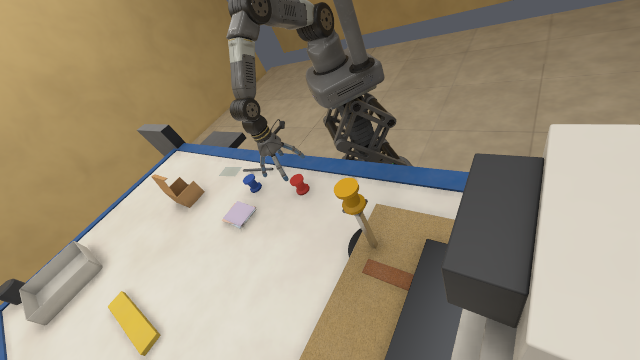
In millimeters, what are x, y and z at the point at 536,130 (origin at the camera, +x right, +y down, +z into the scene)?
(1361, -311, 1634)

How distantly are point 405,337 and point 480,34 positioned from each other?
125.99 inches

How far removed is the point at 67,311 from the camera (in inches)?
40.39

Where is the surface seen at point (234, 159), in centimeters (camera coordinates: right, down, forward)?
(-44.0, -10.6, 133.8)

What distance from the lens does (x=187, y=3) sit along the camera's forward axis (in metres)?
3.492

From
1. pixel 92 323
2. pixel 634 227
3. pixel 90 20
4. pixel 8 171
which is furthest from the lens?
pixel 90 20

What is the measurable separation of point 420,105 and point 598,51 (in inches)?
48.62

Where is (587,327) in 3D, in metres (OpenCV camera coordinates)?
(0.134, 0.074, 0.130)

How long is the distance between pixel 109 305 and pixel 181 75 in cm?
342.6

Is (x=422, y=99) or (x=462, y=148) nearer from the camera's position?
(x=462, y=148)

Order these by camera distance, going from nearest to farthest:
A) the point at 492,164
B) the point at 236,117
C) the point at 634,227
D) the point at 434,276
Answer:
the point at 634,227, the point at 492,164, the point at 434,276, the point at 236,117

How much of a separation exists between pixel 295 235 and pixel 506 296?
0.700m

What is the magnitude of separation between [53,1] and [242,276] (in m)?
3.588

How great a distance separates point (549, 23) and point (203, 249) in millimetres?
3310

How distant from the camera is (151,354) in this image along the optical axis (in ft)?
2.433

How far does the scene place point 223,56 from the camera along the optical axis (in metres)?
3.988

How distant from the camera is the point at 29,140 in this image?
8.355 feet

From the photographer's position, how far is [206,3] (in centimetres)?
368.5

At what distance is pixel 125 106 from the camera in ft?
10.206

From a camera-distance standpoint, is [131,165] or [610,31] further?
[131,165]

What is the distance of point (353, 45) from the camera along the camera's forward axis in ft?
2.708

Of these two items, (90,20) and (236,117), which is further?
(90,20)

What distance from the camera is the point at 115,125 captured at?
10.040ft
